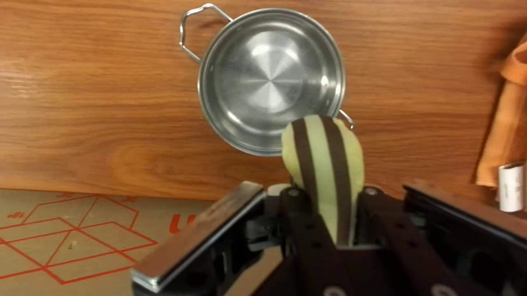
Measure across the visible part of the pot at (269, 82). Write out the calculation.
Physical size ≈ 10.0 cm
Edges: (198, 95), (336, 47)
Size in the image = √((336 - 198)² + (95 - 47)²) = 146 px
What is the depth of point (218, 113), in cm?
22.7
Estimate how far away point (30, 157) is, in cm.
27.0
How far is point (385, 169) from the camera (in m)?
0.269
